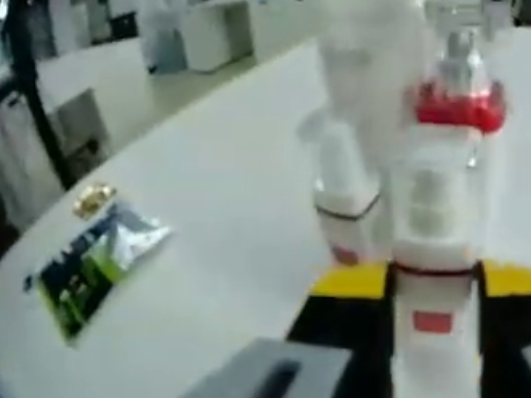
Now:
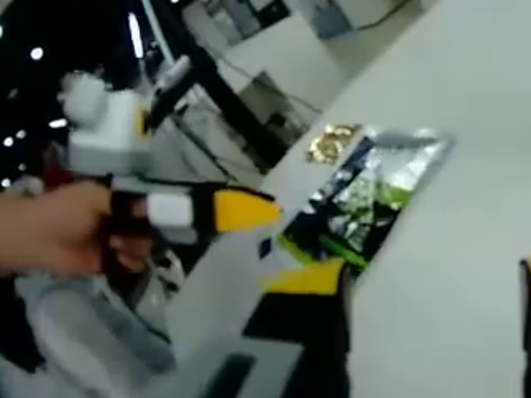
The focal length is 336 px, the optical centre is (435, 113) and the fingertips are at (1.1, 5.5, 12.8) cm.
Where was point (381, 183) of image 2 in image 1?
[109, 255]
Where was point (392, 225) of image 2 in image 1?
[106, 297]
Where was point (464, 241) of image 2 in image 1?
[149, 330]
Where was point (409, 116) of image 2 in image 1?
[151, 197]
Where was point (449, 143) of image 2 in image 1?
[167, 235]
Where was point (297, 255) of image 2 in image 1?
[46, 299]
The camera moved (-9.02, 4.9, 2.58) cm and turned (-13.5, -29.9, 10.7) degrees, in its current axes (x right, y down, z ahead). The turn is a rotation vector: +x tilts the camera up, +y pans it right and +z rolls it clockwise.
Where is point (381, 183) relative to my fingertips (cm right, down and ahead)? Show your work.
In image 1: (109, 255)
Lens distortion: too large to triangulate
Depth ≈ 28.4 cm
Right of the camera ≈ -4.7 cm
Down from the camera ≈ 6.1 cm
From the fingertips = (right, down, depth) - fingertips = (-4.7, 6.1, 28.4) - (1.1, 5.5, 12.8) = (-5.8, 0.6, 15.6) cm
If I closed now, would that point be between the fingertips? no
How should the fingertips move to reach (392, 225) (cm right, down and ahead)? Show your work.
In image 1: (106, 297)
Lens distortion: too large to triangulate
Depth ≈ 24.0 cm
Right of the camera ≈ -3.2 cm
Down from the camera ≈ 8.4 cm
From the fingertips = (right, down, depth) - fingertips = (-3.2, 8.4, 24.0) - (1.1, 5.5, 12.8) = (-4.3, 2.9, 11.2) cm
If I closed now, would that point be between the fingertips? no
